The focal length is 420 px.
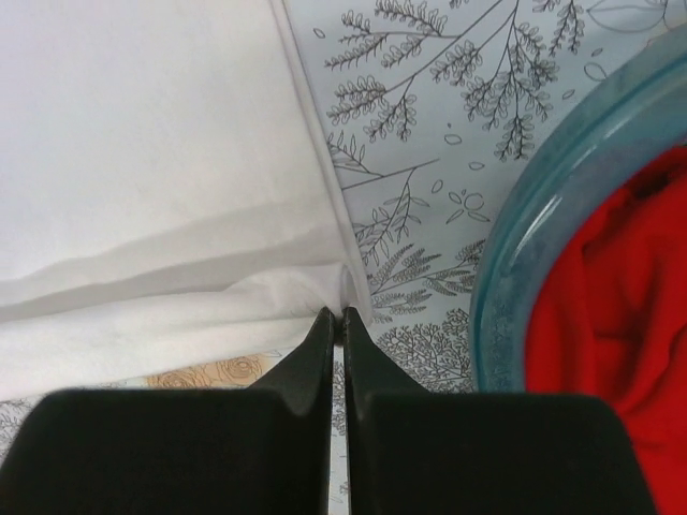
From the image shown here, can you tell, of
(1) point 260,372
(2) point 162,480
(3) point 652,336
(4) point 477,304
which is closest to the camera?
(2) point 162,480

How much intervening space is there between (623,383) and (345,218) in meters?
0.130

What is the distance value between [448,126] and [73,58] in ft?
0.508

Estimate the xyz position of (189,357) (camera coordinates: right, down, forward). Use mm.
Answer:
(-71, 44, 193)

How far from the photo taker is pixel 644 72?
0.286 ft

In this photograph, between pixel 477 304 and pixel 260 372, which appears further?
pixel 260 372

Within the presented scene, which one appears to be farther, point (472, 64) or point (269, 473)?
point (472, 64)

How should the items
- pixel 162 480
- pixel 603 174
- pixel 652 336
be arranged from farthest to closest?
pixel 652 336 > pixel 603 174 > pixel 162 480

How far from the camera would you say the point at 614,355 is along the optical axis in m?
0.163

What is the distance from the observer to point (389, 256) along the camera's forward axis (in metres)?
0.199

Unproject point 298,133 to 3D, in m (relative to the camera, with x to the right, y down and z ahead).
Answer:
(-0.019, -0.054, 0.177)

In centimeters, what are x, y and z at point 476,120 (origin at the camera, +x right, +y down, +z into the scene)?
(5.3, -5.7, 16.9)

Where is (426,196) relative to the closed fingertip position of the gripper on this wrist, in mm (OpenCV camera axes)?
(38, -48, 35)

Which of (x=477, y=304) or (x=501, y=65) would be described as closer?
(x=477, y=304)

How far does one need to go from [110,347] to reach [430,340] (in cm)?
15.9

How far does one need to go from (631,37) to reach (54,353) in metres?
0.285

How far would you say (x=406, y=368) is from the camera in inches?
9.00

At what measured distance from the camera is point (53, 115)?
0.595 ft

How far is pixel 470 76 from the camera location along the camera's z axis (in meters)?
0.161

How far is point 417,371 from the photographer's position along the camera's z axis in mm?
229

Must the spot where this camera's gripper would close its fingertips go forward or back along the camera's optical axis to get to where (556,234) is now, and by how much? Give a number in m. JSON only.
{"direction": "back", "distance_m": 0.050}

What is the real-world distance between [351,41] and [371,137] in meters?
0.037

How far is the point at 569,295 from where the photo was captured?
0.141 meters

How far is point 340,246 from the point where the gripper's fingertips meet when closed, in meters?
0.055

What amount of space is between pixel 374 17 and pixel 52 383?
0.231 m

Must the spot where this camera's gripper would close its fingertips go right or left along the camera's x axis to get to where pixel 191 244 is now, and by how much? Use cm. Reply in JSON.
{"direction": "left", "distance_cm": 7.2}

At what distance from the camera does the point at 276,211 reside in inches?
7.61
